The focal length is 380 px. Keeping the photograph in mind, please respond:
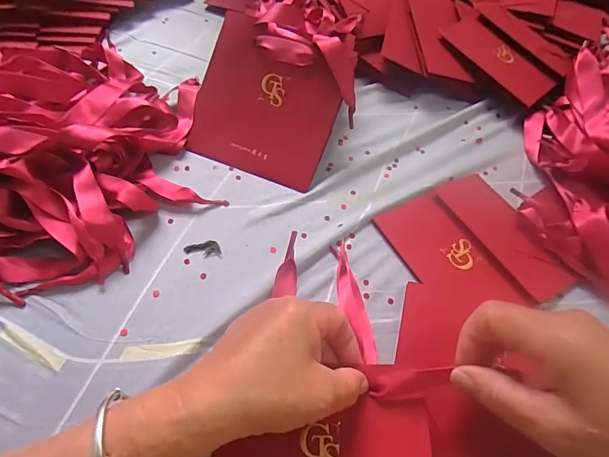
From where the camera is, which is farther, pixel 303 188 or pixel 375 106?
pixel 375 106

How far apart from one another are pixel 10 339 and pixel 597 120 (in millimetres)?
574

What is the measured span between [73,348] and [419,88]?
1.541ft

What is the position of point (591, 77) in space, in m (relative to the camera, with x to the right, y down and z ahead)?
(0.309, -0.163, 0.416)

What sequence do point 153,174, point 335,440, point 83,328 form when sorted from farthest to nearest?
point 153,174 > point 83,328 > point 335,440

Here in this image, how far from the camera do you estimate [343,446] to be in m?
0.244

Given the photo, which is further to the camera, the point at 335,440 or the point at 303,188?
the point at 303,188

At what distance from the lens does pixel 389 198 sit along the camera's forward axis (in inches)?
15.18

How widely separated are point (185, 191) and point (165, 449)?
0.232m

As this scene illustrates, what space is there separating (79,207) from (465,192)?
1.157 ft

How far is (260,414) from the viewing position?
195mm

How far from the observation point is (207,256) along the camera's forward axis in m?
0.336

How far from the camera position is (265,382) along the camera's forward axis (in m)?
0.198

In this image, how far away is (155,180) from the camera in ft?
1.201

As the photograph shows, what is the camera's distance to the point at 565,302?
0.333 meters

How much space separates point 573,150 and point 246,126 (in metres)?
0.346

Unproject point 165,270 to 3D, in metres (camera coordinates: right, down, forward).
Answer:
(-0.119, 0.036, 0.327)

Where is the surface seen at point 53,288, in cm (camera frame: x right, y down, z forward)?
(-20.3, 4.9, 30.9)

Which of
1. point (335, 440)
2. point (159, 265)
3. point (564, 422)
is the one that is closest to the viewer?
point (564, 422)

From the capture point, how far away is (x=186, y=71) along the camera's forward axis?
1.645 feet

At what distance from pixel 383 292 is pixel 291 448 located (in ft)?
0.463

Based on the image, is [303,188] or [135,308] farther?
[303,188]

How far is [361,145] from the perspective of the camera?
432 millimetres
